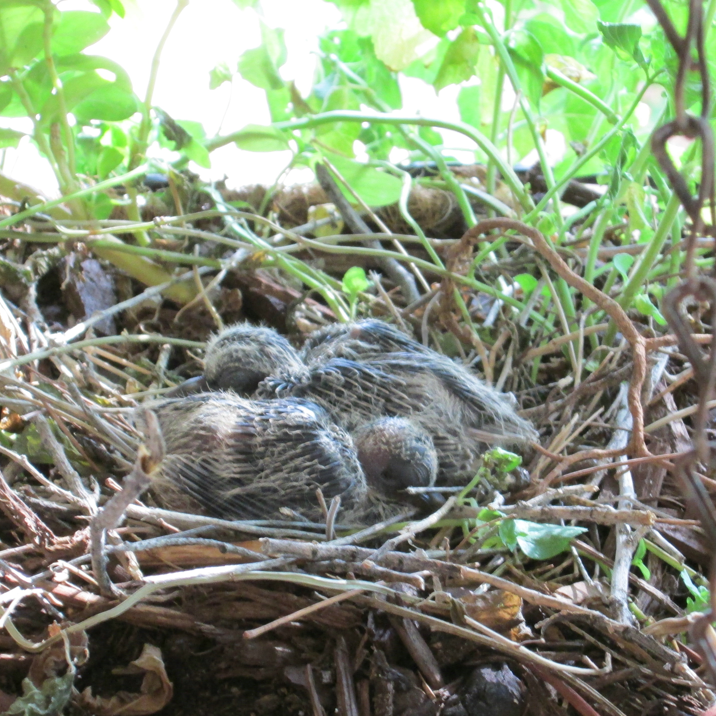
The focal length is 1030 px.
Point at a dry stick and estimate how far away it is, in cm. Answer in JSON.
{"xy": [415, 567], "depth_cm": 25.7}
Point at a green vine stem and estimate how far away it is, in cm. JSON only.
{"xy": [403, 119], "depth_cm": 36.2}
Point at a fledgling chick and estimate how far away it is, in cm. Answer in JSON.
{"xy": [373, 384], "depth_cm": 32.0}
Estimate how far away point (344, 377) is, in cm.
31.8
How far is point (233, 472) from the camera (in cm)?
28.5
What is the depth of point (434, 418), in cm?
31.9
